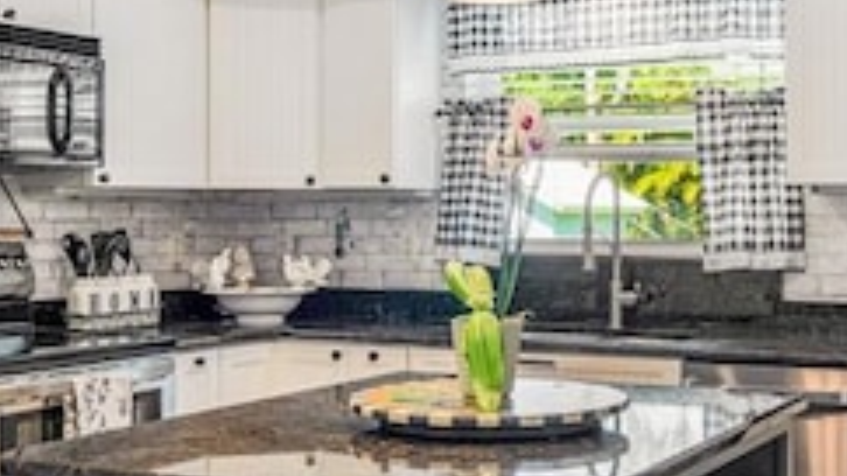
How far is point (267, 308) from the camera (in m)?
5.211
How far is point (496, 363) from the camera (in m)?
2.650
